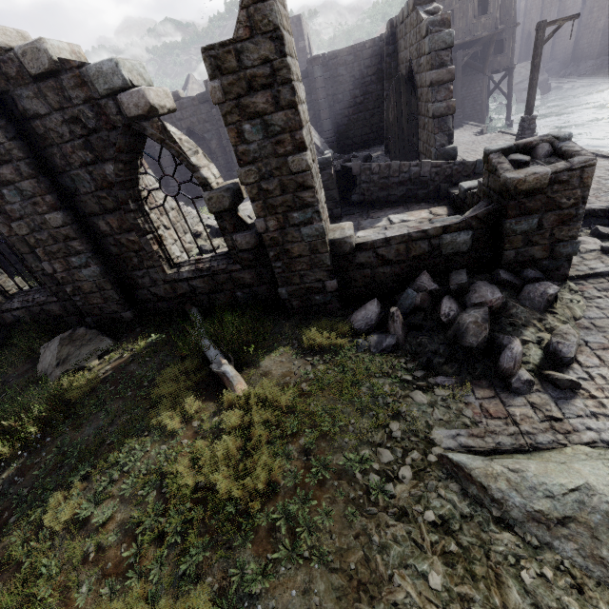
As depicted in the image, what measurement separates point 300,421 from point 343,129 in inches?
899

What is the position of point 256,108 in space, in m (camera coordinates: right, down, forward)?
(-0.80, -3.28, 5.09)

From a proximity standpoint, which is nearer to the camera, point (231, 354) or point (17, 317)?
point (231, 354)

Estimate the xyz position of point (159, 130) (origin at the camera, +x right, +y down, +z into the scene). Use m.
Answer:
(-2.72, -3.25, 5.70)

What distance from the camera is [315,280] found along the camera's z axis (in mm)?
6844

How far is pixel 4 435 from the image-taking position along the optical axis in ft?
17.6

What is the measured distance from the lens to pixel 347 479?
390 cm

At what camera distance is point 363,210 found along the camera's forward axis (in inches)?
440

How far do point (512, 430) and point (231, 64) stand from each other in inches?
267

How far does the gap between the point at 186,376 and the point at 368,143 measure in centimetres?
2226

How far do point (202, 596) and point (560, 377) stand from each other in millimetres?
5287

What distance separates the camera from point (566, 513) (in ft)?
10.4

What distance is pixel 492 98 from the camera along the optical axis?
4312cm

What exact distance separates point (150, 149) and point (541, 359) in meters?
22.6

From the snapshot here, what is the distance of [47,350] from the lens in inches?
287

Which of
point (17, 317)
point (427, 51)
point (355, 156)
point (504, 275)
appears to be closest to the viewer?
point (504, 275)

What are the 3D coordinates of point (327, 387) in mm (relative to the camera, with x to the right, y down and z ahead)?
(397, 1418, 5188)

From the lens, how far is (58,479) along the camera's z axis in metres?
4.56

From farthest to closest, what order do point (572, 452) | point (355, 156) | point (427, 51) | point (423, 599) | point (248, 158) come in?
point (355, 156) > point (427, 51) > point (248, 158) > point (572, 452) > point (423, 599)

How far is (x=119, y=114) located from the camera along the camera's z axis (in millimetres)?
5602

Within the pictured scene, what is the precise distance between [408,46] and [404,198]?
24.2ft

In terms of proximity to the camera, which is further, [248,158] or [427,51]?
[427,51]

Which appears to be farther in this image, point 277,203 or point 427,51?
point 427,51
